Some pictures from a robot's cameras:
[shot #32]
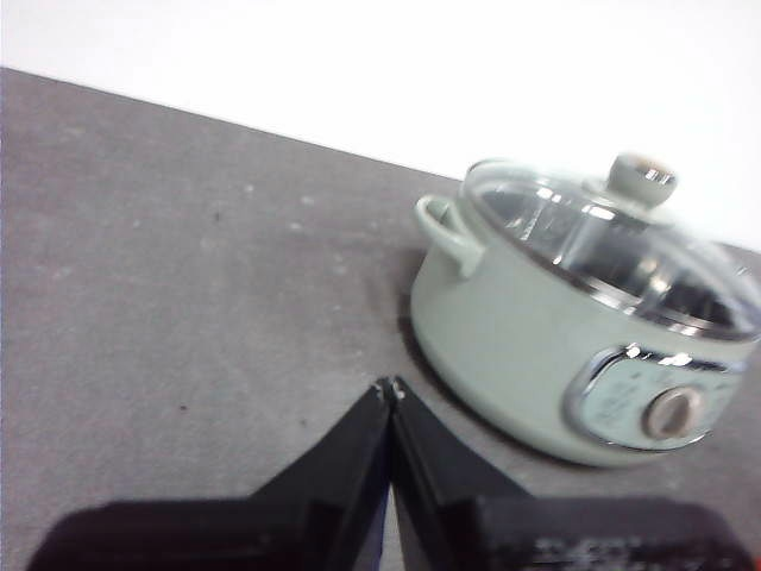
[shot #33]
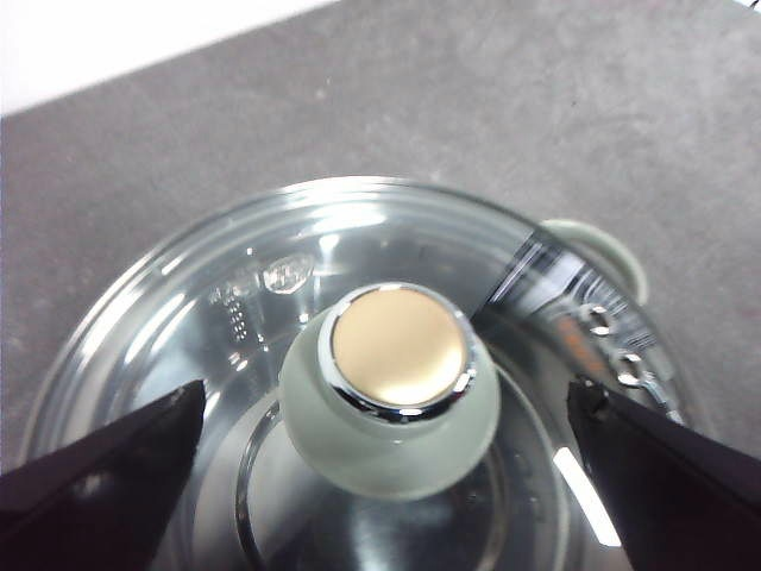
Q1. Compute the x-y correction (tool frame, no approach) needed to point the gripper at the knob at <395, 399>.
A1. Right 0.2 cm, then down 1.1 cm.

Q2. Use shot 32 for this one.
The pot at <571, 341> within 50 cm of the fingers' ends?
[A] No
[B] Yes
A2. B

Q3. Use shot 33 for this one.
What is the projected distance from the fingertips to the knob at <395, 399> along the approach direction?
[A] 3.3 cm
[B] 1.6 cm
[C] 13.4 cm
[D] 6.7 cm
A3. B

